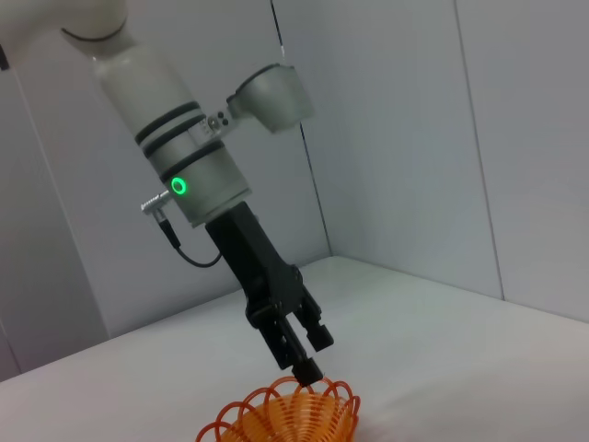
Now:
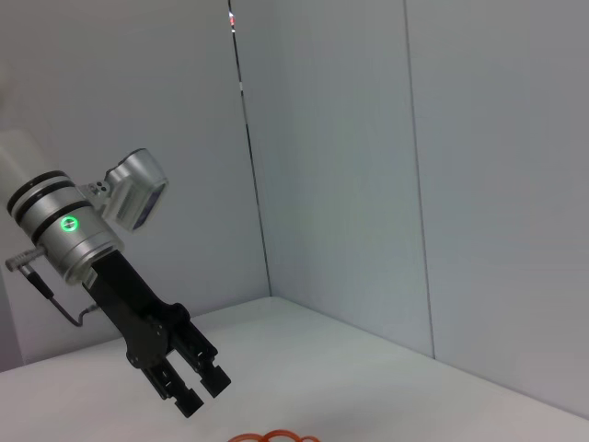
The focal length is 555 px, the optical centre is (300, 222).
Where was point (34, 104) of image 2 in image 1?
[91, 92]
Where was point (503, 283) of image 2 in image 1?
[572, 217]
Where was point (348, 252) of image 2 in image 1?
[407, 204]
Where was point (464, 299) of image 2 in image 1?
[531, 238]
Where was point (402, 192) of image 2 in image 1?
[459, 138]
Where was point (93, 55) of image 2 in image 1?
[140, 37]
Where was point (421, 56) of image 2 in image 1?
out of view
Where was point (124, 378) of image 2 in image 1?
[206, 341]
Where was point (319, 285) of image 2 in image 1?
[381, 240]
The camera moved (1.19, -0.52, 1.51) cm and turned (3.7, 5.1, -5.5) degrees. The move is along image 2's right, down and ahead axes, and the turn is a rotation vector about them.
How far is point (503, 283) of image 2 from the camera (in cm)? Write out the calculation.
Same point in image 1: (572, 217)
Lens distortion: small
With the camera's turn undone = (572, 217) rotated by (-3.7, -5.1, 5.5) degrees = (511, 275)
Disparity in x = 511 − 503 = 8 px, too small to triangulate
Depth ≈ 52.9 cm
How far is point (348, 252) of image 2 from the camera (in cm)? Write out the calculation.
Same point in image 1: (407, 204)
Lens distortion: small
With the camera's turn undone = (407, 204) rotated by (-3.7, -5.1, 5.5) degrees = (356, 248)
Disparity in x = 356 − 348 = 8 px, too small to triangulate
Depth ≈ 74.9 cm
